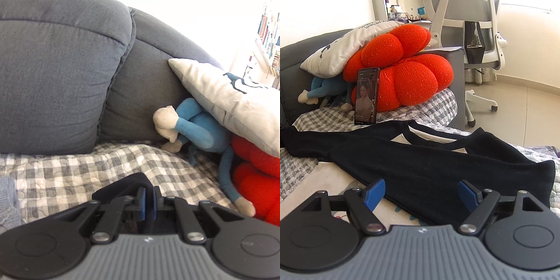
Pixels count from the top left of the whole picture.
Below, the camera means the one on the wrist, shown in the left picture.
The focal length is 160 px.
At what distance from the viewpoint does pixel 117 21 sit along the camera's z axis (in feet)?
0.984

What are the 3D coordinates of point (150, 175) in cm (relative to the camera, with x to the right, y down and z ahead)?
(1.8, 6.2, 27.6)

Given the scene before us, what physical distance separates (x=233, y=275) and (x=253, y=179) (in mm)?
363

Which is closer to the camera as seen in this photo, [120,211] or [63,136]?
[120,211]

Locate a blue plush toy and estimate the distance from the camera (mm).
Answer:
(195, 129), 334 mm

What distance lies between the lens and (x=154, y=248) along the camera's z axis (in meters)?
0.049

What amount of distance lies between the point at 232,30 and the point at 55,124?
1214 millimetres

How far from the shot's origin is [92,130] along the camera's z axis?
1.112ft

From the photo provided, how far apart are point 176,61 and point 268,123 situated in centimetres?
29.4

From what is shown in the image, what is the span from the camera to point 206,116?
38.0cm

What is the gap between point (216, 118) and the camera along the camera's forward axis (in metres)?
0.335

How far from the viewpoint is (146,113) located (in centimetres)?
39.0

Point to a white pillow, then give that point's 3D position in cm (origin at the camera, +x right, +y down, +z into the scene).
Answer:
(235, 108), at (19.2, -6.8, 27.9)

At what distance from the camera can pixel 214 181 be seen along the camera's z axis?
0.378 m

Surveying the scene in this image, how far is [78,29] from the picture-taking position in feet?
0.814

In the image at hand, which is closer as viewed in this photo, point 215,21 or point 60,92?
point 60,92

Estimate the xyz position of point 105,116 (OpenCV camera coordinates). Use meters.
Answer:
(-0.083, -0.057, 0.375)

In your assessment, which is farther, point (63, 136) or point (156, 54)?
point (156, 54)

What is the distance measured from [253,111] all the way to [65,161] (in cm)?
35.8
